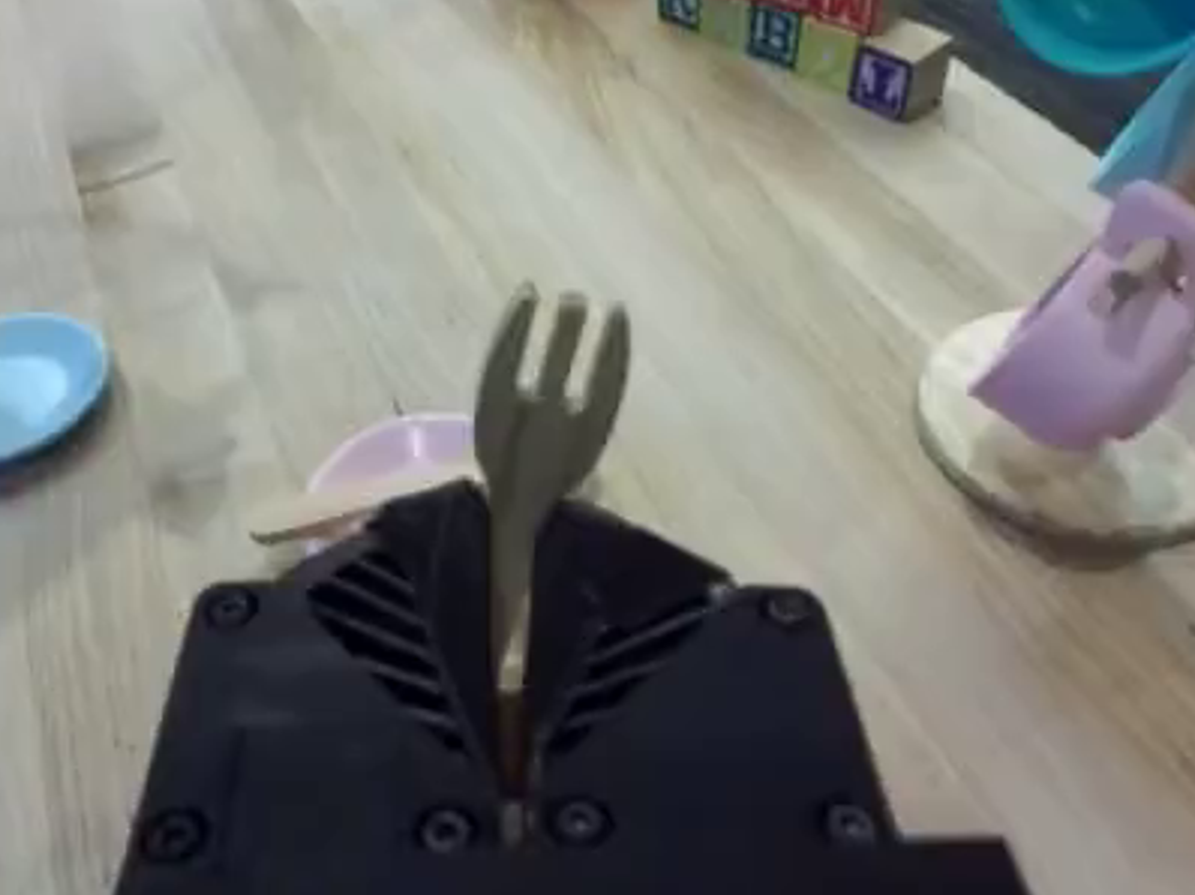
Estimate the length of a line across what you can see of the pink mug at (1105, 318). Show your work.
True size ~ 3.9 cm
Endpoints: (1061, 283), (1181, 378)
Apparent size = sqrt((1181 - 1061)**2 + (378 - 283)**2) = 153 px
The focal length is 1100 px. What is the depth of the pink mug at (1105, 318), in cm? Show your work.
Distance from the camera = focal length * true size / apparent size = 1100 * 3.9 / 153 = 28.0 cm
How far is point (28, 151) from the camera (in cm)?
53.4
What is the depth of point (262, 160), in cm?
51.0
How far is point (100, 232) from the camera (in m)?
0.482
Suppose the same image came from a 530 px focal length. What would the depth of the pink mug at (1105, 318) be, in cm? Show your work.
Distance from the camera = focal length * true size / apparent size = 530 * 3.9 / 153 = 13.5 cm
